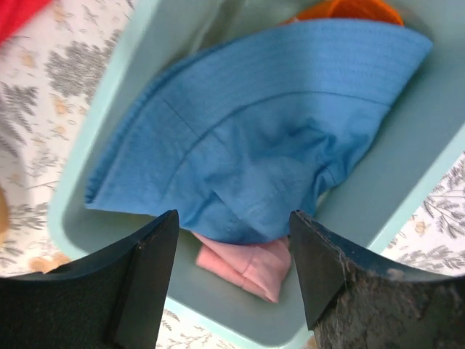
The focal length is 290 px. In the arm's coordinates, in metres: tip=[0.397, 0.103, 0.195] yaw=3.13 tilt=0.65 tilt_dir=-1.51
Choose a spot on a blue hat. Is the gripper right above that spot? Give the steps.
Blue hat: pixel (235, 139)
Where the gripper would land: (240, 176)
Gap right in the image ≈ -0.005 m
Gap up in the image ≈ 0.029 m
Image right, in the arm's axes = (cos(yaw), sin(yaw)) = (cos(3.13), sin(3.13)) = (-1.000, 0.012)
Image up, in the arm's axes = (-sin(yaw), cos(yaw)) = (-0.012, -1.000)
Move = gap right × image right + gap up × image up = -0.005 × (-1.000, 0.012) + 0.029 × (-0.012, -1.000) = (0.005, -0.029) m
Target = tip + move = (0.397, 0.103) + (0.005, -0.029) = (0.402, 0.074) m
Length of the move = √(0.005² + (-0.029)²) = 0.029 m
Lined up (within 0.02 m)? 0.029 ≥ 0.02, so no
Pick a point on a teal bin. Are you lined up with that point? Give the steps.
Teal bin: pixel (420, 138)
Where the gripper would land: (240, 176)
Gap right in the image ≈ 0.125 m
Gap up in the image ≈ 0.034 m
Image right, in the arm's axes = (cos(yaw), sin(yaw)) = (cos(3.13), sin(3.13)) = (-1.000, 0.012)
Image up, in the arm's axes = (-sin(yaw), cos(yaw)) = (-0.012, -1.000)
Move = gap right × image right + gap up × image up = 0.125 × (-1.000, 0.012) + 0.034 × (-0.012, -1.000) = (-0.125, -0.033) m
Target = tip + move = (0.397, 0.103) + (-0.125, -0.033) = (0.272, 0.070) m
Length of the move = √((-0.125)² + (-0.033)²) = 0.129 m
Lined up (within 0.02 m)? 0.129 ≥ 0.02, so no
